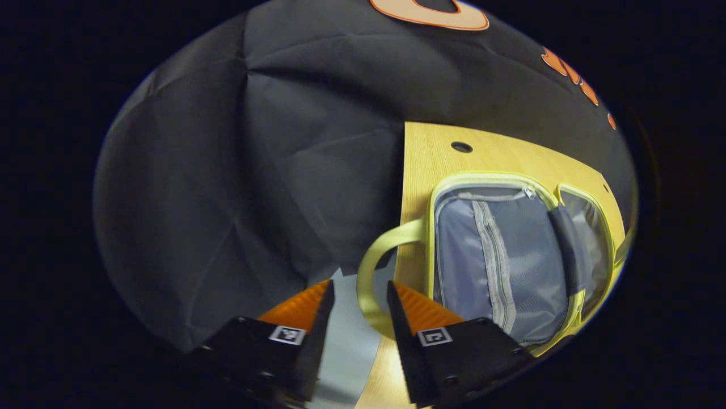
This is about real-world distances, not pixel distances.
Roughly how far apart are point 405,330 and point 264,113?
56.0 centimetres

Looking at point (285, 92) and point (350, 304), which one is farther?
point (350, 304)

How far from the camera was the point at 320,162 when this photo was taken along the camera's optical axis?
53.3 centimetres

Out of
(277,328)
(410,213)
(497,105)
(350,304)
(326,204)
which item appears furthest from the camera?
(350,304)

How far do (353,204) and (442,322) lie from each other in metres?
0.602

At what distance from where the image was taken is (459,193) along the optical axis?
20.0 cm

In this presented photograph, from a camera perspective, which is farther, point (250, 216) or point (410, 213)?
point (250, 216)

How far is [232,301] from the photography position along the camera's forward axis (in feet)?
1.185

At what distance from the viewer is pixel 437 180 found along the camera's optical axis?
11.35 inches

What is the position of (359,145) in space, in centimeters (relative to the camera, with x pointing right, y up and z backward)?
(-0.8, 21.4, -52.9)

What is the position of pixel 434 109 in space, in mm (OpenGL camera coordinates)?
(211, 319, -424)

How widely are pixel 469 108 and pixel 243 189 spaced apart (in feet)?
2.240

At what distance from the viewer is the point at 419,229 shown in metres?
0.172

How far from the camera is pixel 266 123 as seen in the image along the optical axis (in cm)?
40.3

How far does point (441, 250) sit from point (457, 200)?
0.250 feet

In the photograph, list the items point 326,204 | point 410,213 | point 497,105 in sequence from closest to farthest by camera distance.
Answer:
point 410,213
point 497,105
point 326,204

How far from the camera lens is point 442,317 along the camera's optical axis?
0.078 meters

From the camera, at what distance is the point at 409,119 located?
472 millimetres

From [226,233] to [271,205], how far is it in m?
0.194

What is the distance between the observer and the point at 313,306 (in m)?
0.096

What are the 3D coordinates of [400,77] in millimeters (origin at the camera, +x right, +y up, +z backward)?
(99, 379, -346)

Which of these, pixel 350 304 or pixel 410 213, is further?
pixel 350 304

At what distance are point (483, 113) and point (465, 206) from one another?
0.434 meters
